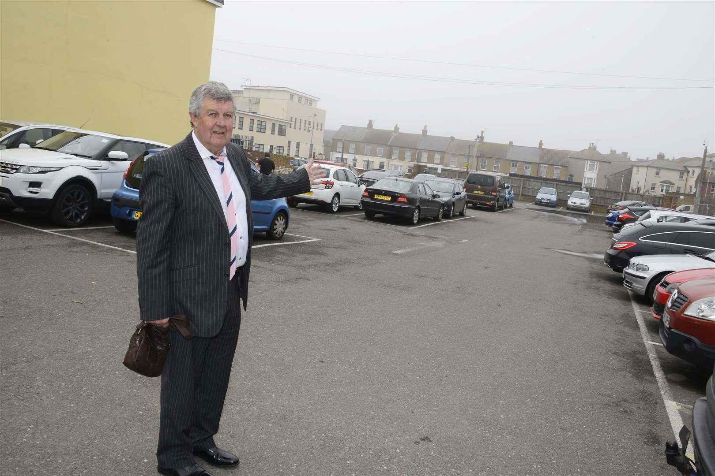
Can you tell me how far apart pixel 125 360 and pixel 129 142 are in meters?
9.20

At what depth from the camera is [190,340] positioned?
2992 mm

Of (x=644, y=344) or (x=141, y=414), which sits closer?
(x=141, y=414)

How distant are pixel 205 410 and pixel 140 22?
17.4 metres

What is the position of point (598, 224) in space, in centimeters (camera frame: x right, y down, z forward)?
(1422, -82, 3341)

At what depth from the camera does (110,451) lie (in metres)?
3.30

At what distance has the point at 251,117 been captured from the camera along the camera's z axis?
67.7m

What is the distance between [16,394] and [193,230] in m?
2.08

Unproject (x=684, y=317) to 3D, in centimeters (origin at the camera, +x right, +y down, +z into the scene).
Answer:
(334, 82, 579)

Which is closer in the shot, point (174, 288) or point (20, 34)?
point (174, 288)

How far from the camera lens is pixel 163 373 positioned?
3047 mm

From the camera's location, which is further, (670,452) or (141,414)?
(141,414)

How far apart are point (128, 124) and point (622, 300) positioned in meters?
15.3

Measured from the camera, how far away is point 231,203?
3.05 m

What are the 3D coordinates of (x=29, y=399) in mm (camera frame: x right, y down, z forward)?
(-2200, 1086, 3805)

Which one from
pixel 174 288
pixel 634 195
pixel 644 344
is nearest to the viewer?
pixel 174 288

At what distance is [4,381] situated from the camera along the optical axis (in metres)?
4.02

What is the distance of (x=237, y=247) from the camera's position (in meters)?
3.08

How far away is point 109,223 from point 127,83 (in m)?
8.35

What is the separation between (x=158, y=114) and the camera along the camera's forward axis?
19.1 metres

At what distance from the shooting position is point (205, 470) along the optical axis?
310cm

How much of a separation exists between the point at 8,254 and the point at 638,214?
23383mm

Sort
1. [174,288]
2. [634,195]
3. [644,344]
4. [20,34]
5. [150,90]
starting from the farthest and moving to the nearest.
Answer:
[634,195] > [150,90] > [20,34] > [644,344] > [174,288]
